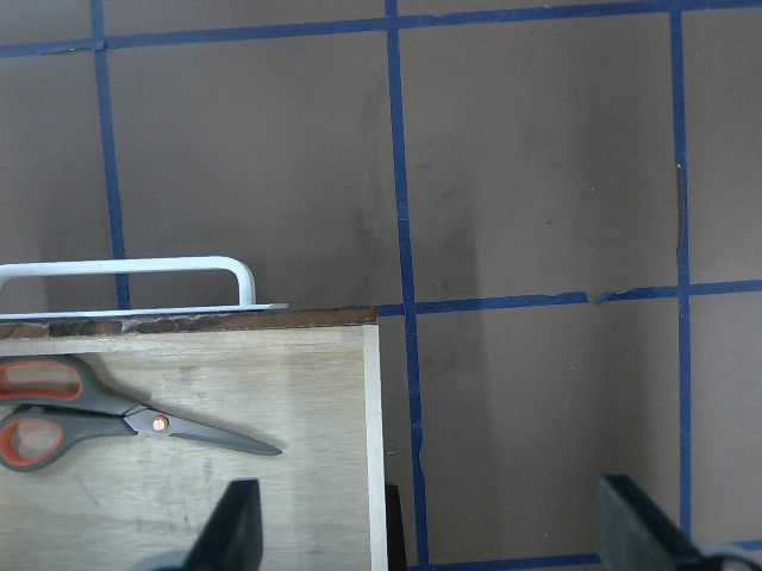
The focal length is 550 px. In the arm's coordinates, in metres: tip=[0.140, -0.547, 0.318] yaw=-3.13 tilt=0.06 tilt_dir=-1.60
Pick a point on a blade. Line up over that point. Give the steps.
Blade: at (144, 419)
Going straight down, the gripper lands at: (397, 340)
Error right in the image ≈ -0.170 m
Error up in the image ≈ -0.034 m
Image right, in the arm's axes = (cos(yaw), sin(yaw)) = (cos(-3.13), sin(-3.13)) = (-1.000, -0.012)
Image up, in the arm's axes = (-sin(yaw), cos(yaw)) = (0.012, -1.000)
Move = error right × image right + error up × image up = -0.170 × (-1.000, -0.012) + (-0.034) × (0.012, -1.000) = (0.170, 0.036) m
Target = tip + move = (0.140, -0.547) + (0.170, 0.036) = (0.310, -0.511) m
Distance to move = √(0.170² + 0.036²) = 0.174 m
Lined up before the move (within 0.02 m)? 0.174 ≥ 0.02, so no
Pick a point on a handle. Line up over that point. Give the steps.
Handle: at (36, 434)
Going straight down, the gripper lands at: (397, 340)
Error right in the image ≈ -0.243 m
Error up in the image ≈ -0.043 m
Image right, in the arm's axes = (cos(yaw), sin(yaw)) = (cos(-3.13), sin(-3.13)) = (-1.000, -0.012)
Image up, in the arm's axes = (-sin(yaw), cos(yaw)) = (0.012, -1.000)
Move = error right × image right + error up × image up = -0.243 × (-1.000, -0.012) + (-0.043) × (0.012, -1.000) = (0.242, 0.046) m
Target = tip + move = (0.140, -0.547) + (0.242, 0.046) = (0.382, -0.501) m
Distance to move = √(0.242² + 0.046²) = 0.246 m
Lined up before the move (within 0.02 m)? 0.246 ≥ 0.02, so no
